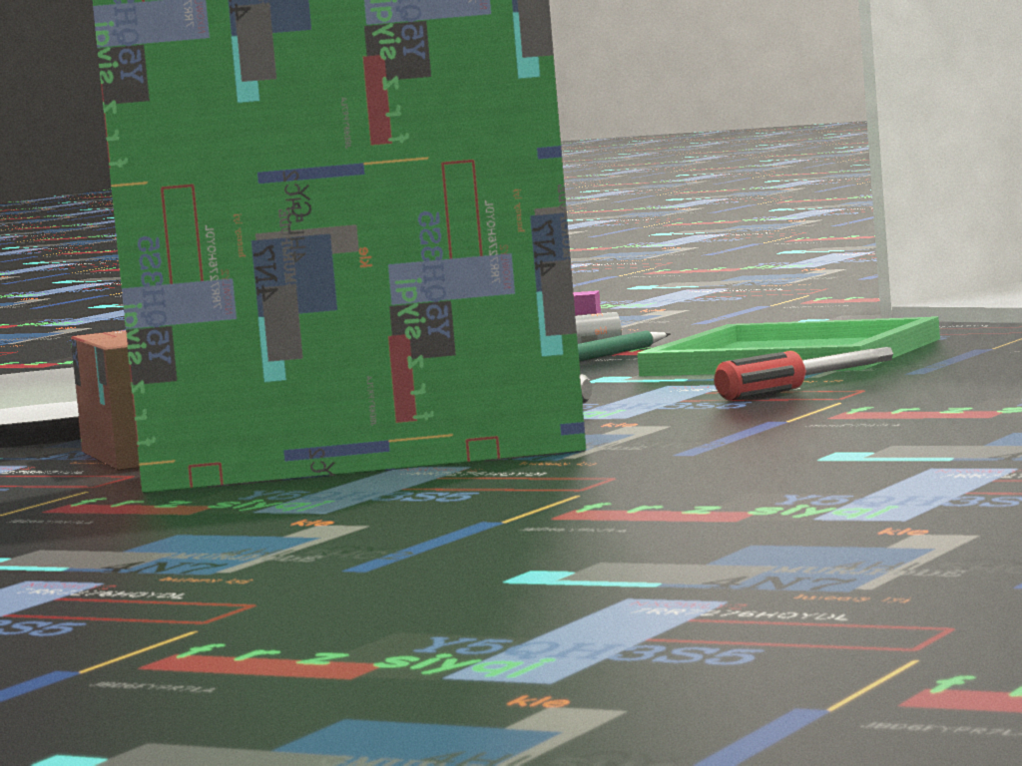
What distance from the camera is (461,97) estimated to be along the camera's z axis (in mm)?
1188

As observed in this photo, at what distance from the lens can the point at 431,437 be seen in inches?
47.35

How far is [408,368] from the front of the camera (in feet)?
3.93

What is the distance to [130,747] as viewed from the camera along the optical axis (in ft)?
2.42

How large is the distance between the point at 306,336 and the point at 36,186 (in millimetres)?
3595

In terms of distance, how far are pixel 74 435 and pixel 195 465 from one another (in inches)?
8.39

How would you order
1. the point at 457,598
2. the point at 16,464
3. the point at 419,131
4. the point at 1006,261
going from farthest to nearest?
1. the point at 1006,261
2. the point at 16,464
3. the point at 419,131
4. the point at 457,598

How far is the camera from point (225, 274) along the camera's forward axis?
1189 mm

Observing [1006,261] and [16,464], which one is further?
[1006,261]

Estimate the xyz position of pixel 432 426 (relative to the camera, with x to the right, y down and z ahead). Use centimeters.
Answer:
(-3.3, 1.8, 120.2)

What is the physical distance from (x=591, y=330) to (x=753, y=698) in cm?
86.4

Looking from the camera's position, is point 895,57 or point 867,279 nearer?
point 895,57

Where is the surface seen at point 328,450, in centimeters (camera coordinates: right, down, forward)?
(-7.6, 2.8, 120.0)

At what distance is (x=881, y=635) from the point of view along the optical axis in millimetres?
796

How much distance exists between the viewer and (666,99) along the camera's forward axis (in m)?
5.23

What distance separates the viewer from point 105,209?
4.03 m

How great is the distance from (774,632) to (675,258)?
4.698ft
